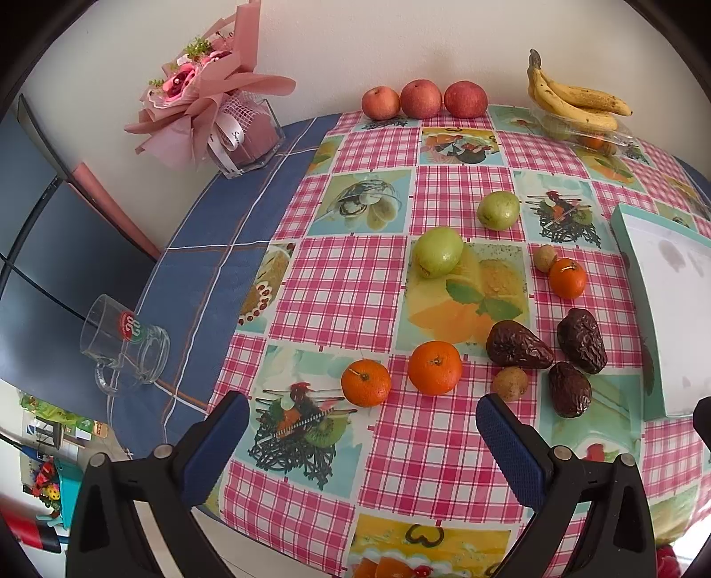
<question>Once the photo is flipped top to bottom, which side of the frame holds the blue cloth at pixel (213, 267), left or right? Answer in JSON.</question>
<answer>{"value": "left"}</answer>
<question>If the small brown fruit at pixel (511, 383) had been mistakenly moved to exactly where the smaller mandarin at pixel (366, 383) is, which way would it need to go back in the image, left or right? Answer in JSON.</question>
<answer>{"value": "right"}</answer>
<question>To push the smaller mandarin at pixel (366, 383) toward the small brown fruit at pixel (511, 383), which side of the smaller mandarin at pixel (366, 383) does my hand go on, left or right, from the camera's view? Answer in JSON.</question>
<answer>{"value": "left"}</answer>
